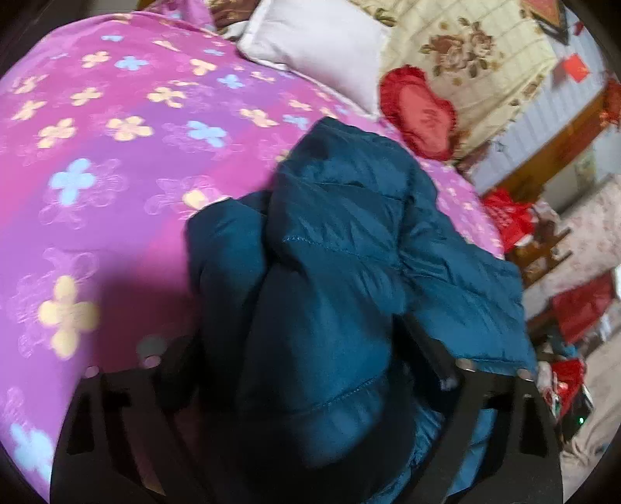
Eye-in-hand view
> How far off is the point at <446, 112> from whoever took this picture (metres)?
Maybe 0.753 metres.
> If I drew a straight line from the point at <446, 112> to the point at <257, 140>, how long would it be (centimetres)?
About 96.5 centimetres.
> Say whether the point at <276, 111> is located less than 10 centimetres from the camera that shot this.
no
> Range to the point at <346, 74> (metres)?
Maybe 0.445 metres.
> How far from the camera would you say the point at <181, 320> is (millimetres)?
105 millimetres.
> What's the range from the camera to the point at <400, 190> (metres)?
0.154 metres or so.
